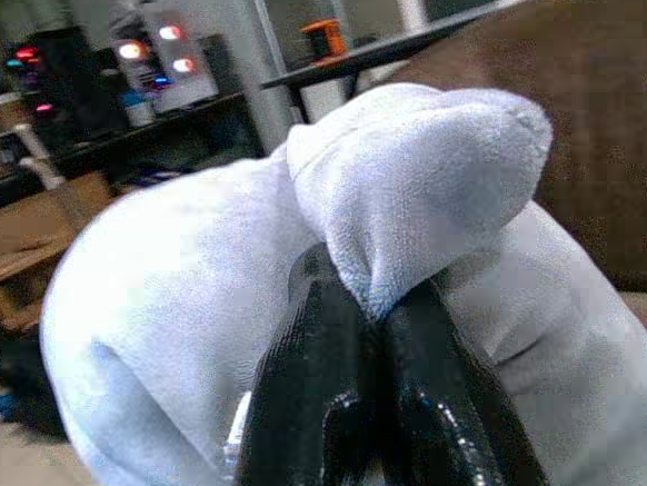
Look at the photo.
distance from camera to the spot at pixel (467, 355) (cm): 6.2
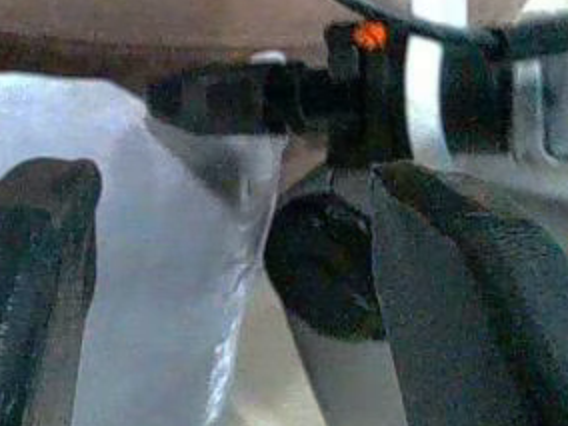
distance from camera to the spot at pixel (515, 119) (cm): 29.7
